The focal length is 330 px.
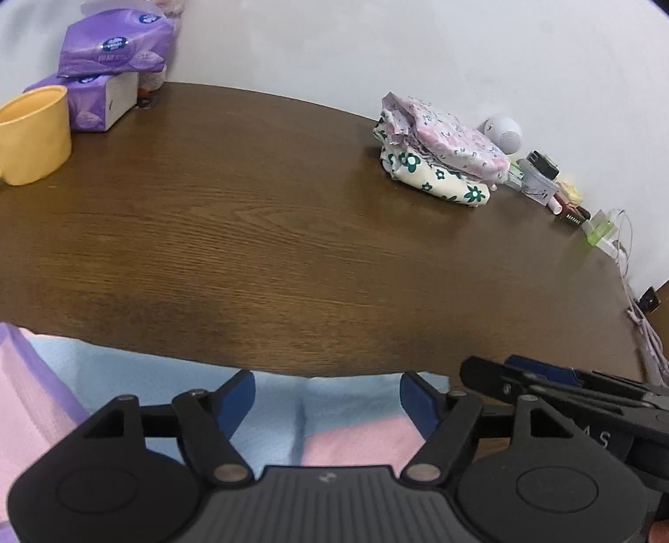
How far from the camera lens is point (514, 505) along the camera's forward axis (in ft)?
0.138

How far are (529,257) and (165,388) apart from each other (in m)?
0.489

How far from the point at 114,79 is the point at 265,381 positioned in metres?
0.371

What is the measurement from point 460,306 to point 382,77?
45.0 centimetres

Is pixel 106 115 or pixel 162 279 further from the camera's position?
pixel 106 115

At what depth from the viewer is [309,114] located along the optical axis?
1.597 ft

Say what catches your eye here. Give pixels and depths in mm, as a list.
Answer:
- brown table [285, 245]: 272 mm

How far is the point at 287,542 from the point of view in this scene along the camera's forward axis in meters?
0.038

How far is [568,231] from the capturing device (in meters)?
0.633

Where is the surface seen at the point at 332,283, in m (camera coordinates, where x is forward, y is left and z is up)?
(0.261, 0.002, -0.010)

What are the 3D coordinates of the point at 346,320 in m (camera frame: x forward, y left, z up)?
(0.242, -0.009, -0.037)

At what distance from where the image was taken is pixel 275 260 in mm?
257

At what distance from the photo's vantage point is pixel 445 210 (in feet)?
1.364

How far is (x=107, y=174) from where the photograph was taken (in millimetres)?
259

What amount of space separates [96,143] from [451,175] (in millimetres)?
451

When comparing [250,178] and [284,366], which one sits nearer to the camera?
[284,366]

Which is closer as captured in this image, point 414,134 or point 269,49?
point 414,134

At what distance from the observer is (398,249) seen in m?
0.322
